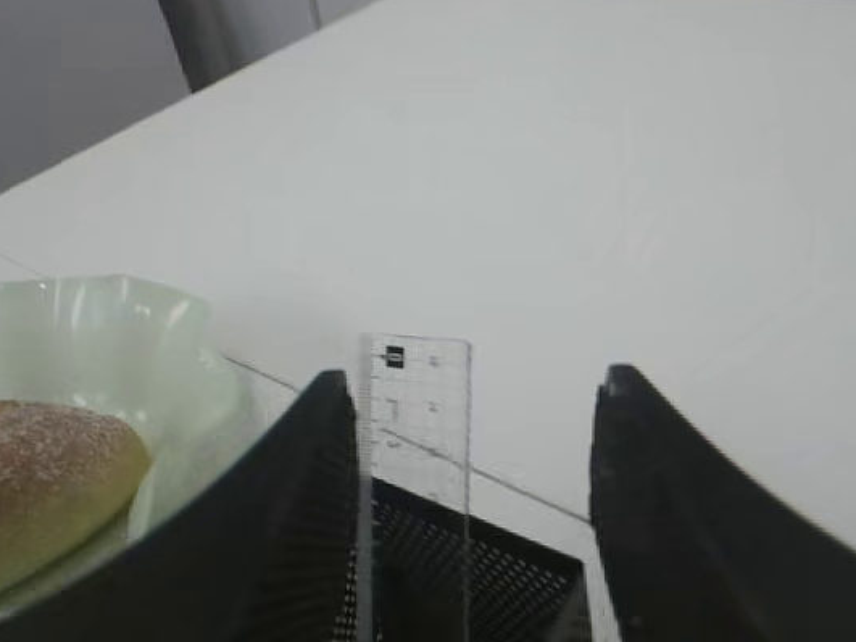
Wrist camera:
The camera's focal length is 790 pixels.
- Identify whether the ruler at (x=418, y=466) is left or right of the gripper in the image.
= left
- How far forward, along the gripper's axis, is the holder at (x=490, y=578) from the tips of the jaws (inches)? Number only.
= 1.2
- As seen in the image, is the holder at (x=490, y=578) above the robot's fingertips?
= no
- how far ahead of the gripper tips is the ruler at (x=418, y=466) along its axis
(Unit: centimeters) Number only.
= 4.2
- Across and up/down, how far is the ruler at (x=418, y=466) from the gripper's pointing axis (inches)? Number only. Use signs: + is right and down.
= [-0.4, 2.0]
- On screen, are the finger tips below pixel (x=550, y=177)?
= yes
